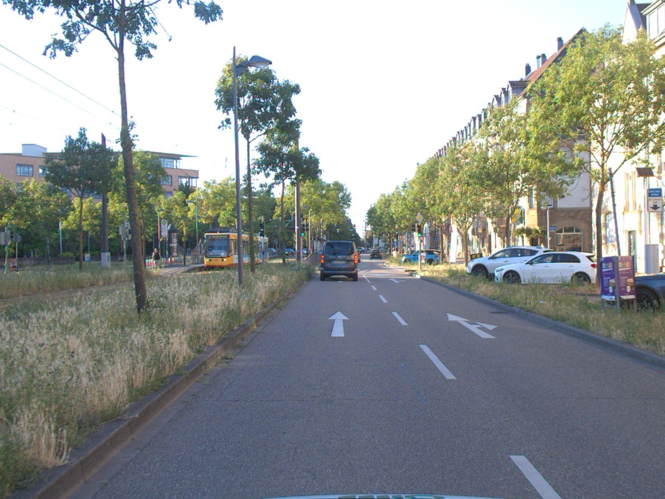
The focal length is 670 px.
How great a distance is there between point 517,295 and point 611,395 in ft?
37.6

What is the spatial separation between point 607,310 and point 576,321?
49.6 inches

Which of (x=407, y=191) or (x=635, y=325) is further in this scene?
(x=407, y=191)

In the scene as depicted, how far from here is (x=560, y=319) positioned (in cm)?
1367

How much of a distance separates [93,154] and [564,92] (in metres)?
25.7

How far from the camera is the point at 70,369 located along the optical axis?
6.06 m

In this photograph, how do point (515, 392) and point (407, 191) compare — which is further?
point (407, 191)

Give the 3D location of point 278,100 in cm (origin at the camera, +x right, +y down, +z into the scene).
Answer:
(-183, -483, 2286)

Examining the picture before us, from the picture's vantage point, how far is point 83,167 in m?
35.6

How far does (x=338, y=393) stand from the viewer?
282 inches

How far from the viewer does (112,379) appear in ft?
20.5

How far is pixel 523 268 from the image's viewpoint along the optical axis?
2684 centimetres

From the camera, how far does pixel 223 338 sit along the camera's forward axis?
10.2 metres

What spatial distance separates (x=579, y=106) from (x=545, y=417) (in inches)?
645

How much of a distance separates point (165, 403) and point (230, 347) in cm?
377

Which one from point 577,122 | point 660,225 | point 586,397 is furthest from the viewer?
point 660,225

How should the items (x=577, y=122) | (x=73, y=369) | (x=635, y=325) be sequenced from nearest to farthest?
(x=73, y=369), (x=635, y=325), (x=577, y=122)

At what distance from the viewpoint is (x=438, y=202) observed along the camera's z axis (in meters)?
48.7

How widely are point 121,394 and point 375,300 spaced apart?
1475 centimetres

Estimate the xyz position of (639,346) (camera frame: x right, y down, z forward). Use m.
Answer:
(4.60, 1.38, 9.93)

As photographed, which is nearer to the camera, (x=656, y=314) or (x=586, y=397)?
(x=586, y=397)

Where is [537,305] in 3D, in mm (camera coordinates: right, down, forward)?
(4916, 1272, 15920)

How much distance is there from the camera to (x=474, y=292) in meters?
22.2
